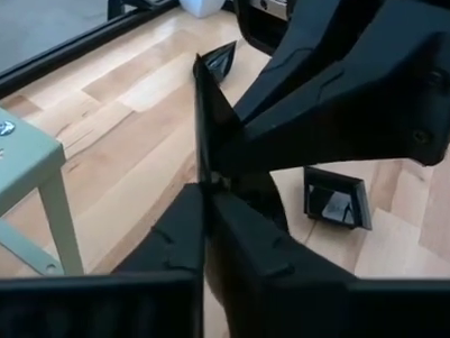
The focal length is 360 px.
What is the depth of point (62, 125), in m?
0.401
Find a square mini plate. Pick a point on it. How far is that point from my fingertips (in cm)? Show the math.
Where the fingertips would meet: pixel (211, 203), depth ≈ 11.0 cm
Square mini plate: pixel (336, 195), depth ≈ 35.7 cm
Forward = object depth - fingertip depth = 35.7 - 11.0 = 24.7 cm
Right of the fingertips ≈ 14.5 cm
Down from the fingertips ≈ 3.6 cm
Total distance = √(forward² + right² + down²) = √(24.7² + 14.5² + 3.6²) = 28.9 cm
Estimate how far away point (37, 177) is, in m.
0.166
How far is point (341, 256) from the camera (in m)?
0.318
